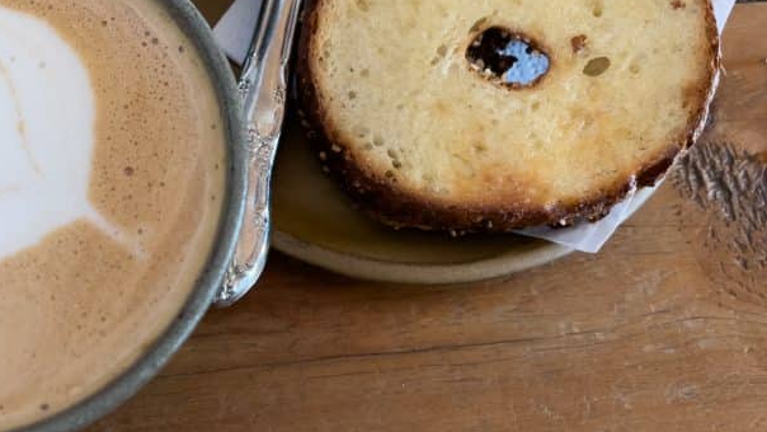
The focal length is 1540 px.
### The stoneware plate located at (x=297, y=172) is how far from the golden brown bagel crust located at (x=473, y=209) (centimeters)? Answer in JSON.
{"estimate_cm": 4.5}

